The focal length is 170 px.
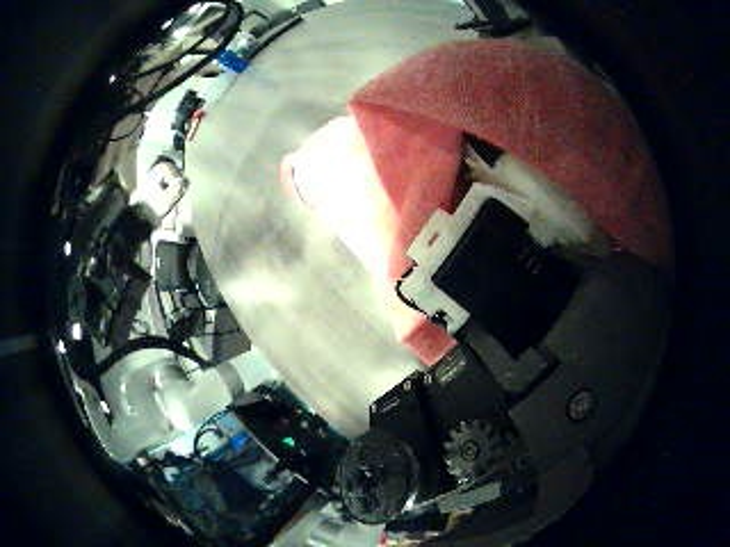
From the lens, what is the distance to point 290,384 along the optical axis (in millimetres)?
282

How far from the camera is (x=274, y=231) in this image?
0.256m

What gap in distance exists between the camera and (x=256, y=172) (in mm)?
270

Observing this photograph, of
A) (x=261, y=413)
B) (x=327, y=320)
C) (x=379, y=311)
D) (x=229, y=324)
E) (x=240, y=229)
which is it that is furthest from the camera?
(x=229, y=324)

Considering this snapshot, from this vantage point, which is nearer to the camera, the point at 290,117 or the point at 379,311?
the point at 379,311

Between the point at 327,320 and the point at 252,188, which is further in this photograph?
the point at 252,188

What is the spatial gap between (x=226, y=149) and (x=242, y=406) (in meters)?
0.748

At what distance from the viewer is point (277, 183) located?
0.249 meters

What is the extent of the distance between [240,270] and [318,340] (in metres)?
0.217

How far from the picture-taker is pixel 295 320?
0.835 ft

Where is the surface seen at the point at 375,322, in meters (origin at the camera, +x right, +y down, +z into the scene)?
(0.020, 0.065, 0.203)

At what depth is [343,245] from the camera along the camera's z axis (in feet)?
0.691

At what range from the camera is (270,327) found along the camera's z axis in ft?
0.927

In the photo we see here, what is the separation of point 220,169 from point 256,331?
42.9 cm

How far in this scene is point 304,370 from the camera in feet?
0.854

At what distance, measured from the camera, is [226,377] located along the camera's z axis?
28.8cm

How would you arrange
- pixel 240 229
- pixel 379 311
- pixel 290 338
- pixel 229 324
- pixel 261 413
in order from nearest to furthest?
1. pixel 379 311
2. pixel 290 338
3. pixel 240 229
4. pixel 261 413
5. pixel 229 324

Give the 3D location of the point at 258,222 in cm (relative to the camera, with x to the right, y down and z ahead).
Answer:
(-17.6, -8.3, 27.1)

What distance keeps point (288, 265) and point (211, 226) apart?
0.325 meters

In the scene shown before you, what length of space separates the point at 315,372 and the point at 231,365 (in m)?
0.253

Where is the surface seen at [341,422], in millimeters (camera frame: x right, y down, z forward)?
(-32, 281, 245)

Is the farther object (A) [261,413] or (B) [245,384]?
(A) [261,413]

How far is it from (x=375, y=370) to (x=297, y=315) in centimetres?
13.9
